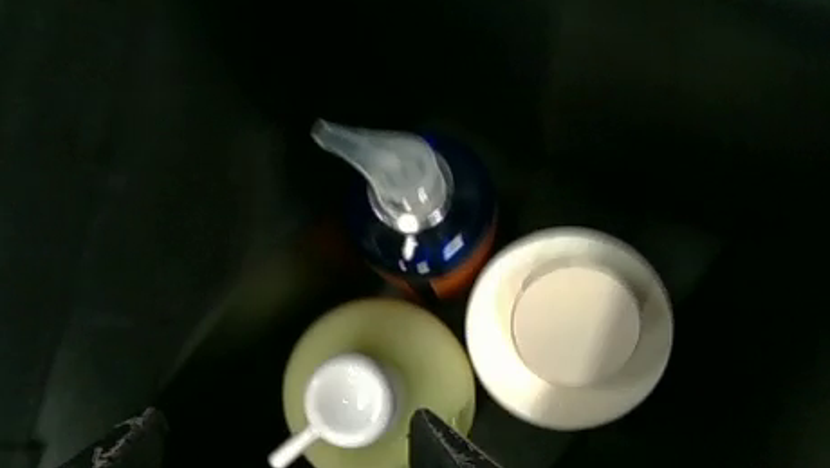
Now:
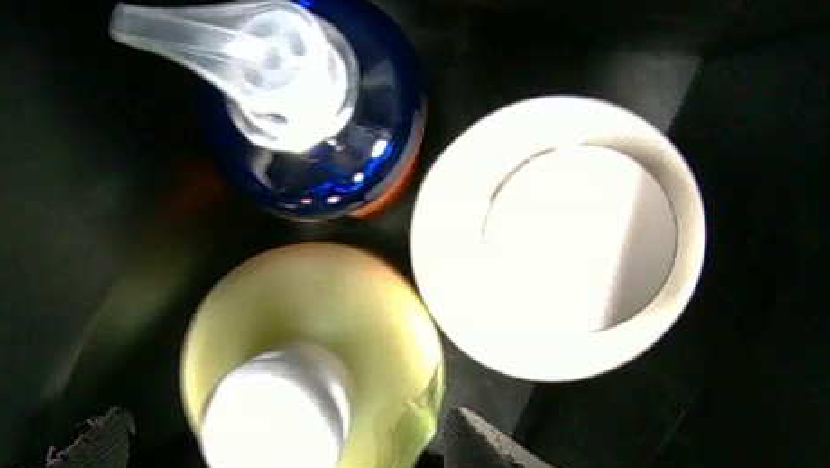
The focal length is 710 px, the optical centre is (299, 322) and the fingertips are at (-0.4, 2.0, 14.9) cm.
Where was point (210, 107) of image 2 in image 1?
[354, 192]
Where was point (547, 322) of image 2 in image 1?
[545, 377]
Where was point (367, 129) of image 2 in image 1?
[451, 227]
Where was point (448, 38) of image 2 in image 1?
[531, 182]
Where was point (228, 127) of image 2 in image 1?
[365, 206]
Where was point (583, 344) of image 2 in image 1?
[567, 397]
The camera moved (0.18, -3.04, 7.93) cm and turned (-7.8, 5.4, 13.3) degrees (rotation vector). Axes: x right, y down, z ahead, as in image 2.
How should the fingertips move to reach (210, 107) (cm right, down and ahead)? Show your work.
In image 1: (354, 192)
Lens distortion: small
Corrected for the turn = (354, 192) rotated by (7.8, -5.4, -13.3) degrees = (244, 88)
Disparity in x = 244 - 210 = 34 px
Pixels from centre = 244 - 299 = -55 px
Depth = (focal length × move right - pixels from centre × move ahead) / disparity = (710 × 0.18 - (-55) × 7.93) / 34 = (127.8 - (-436.15)) / 34 = 563.95 / 34 = 16.6 cm
Right of the camera = (x - centre x) × depth / focal length = (210 - 299) × 16.6 / 710 = -2.1 cm
Down from the camera = (y - centre y) × depth / focal length = (107 - 322) × 16.6 / 710 = -5.0 cm
From the fingertips = (right, down, depth) - fingertips = (-2.1, -5.0, 16.6) - (-0.4, 2.0, 14.9) = (-1.7, -7.0, 1.7) cm
If I closed now, would that point be between the fingertips? no
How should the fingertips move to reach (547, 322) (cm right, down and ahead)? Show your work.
In image 1: (545, 377)
Lens distortion: small
Corrected for the turn = (545, 377) rotated by (7.8, -5.4, -13.3) degrees = (468, 232)
Disparity in y = 232 - 322 = -90 px
Pixels from centre = 232 - 322 = -90 px
Depth = (focal length × move down - pixels from centre × move ahead) / disparity = (710 × (-3.04) - (-90) × 7.93) / (-90) = (-2158.4 - (-713.7)) / (-90) = -1444.7 / (-90) = 16.1 cm
Right of the camera = (x - centre x) × depth / focal length = (547 - 299) × 16.1 / 710 = 5.6 cm
Down from the camera = (y - centre y) × depth / focal length = (322 - 322) × 16.1 / 710 = 0.0 cm
From the fingertips = (right, down, depth) - fingertips = (5.6, 0.0, 16.1) - (-0.4, 2.0, 14.9) = (6.0, -2.0, 1.2) cm
If I closed now, would that point be between the fingertips? no
